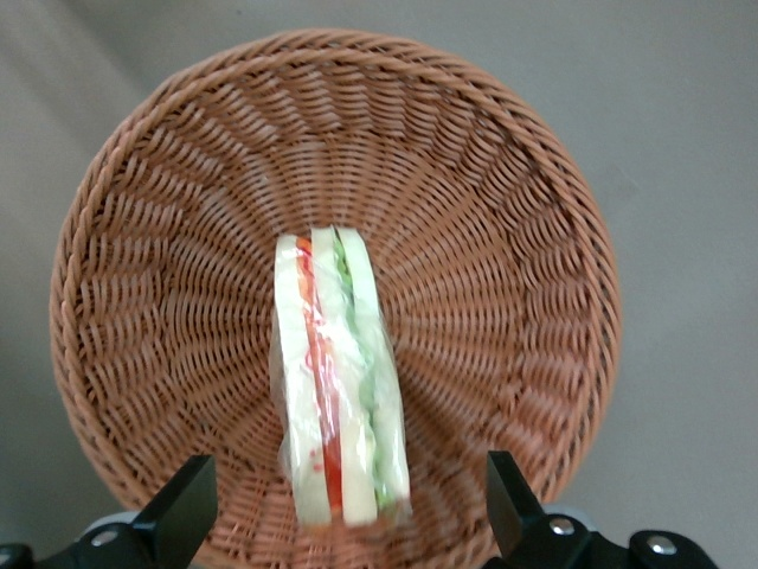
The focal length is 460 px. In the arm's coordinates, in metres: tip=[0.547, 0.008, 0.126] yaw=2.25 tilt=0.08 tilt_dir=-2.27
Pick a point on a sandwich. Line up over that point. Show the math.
Sandwich: pixel (338, 387)
Spot straight below the gripper: (354, 412)
Offset right in the image ≈ -0.007 m
Offset up in the image ≈ 0.008 m
Image right, in the arm's axes = (cos(yaw), sin(yaw)) = (cos(2.25), sin(2.25)) = (-0.628, 0.778)
Image up, in the arm's axes = (-sin(yaw), cos(yaw)) = (-0.778, -0.628)
Move = offset right × image right + offset up × image up = -0.007 × (-0.628, 0.778) + 0.008 × (-0.778, -0.628) = (-0.002, -0.010) m
Goal = tip + move = (0.547, 0.008) + (-0.002, -0.010) = (0.545, -0.002) m
Distance to move = √((-0.002)² + (-0.010)²) = 0.010 m
Already lined up (within 0.02 m)? 0.010 < 0.02, so yes
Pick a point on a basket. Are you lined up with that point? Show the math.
Basket: pixel (498, 178)
Spot straight below the gripper: (354, 412)
Offset right in the image ≈ 0.077 m
Offset up in the image ≈ 0.106 m
Image right, in the arm's axes = (cos(yaw), sin(yaw)) = (cos(2.25), sin(2.25)) = (-0.628, 0.778)
Image up, in the arm's axes = (-sin(yaw), cos(yaw)) = (-0.778, -0.628)
Move = offset right × image right + offset up × image up = 0.077 × (-0.628, 0.778) + 0.106 × (-0.778, -0.628) = (-0.131, -0.007) m
Goal = tip + move = (0.547, 0.008) + (-0.131, -0.007) = (0.416, 0.001) m
Distance to move = √((-0.131)² + (-0.007)²) = 0.131 m
Lined up (within 0.02 m)? 0.131 ≥ 0.02, so no
